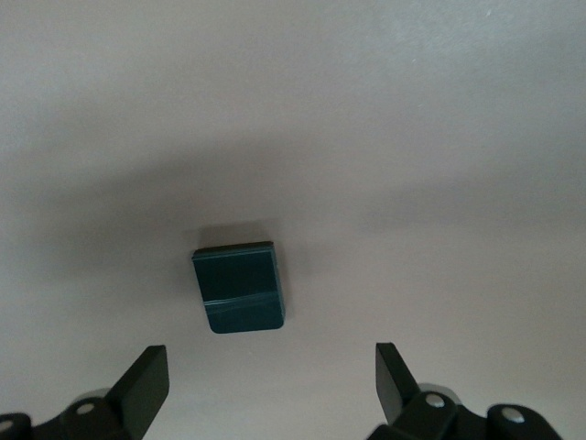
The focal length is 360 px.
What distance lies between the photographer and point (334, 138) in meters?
0.28

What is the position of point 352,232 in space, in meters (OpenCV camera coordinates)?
(0.050, 0.010, 0.311)

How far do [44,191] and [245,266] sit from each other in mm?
190

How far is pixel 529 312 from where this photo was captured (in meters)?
0.33

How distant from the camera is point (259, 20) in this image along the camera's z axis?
258 millimetres

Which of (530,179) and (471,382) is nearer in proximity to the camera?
(530,179)

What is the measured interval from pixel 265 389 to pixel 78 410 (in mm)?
301

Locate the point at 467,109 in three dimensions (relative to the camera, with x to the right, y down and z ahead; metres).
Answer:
(0.134, -0.087, 0.273)

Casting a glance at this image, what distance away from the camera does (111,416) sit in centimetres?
10.1

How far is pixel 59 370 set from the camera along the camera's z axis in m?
0.38

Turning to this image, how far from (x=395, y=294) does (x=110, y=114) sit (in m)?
0.29

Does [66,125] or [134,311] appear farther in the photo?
[134,311]

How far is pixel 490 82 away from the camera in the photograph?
0.871ft

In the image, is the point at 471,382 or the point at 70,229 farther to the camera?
the point at 471,382

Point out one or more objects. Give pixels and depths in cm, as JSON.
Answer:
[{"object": "phone", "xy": [240, 287], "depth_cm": 31.5}]

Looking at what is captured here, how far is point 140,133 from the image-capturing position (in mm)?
289

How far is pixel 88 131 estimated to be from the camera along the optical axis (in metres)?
0.29

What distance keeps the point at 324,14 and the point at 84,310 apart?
34.5 cm
